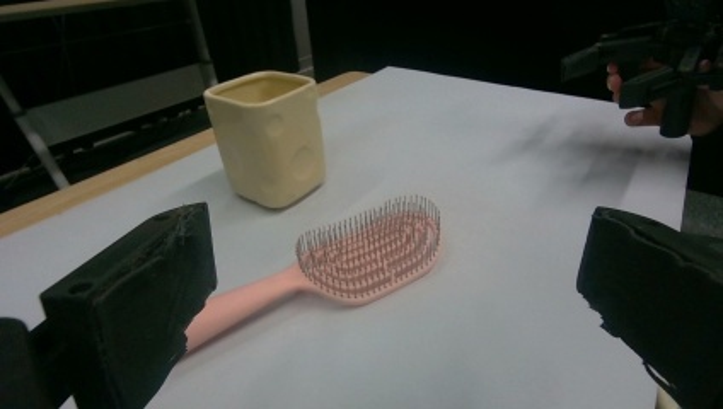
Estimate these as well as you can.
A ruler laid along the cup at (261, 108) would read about 137 millimeters.
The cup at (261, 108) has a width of 97 millimeters.
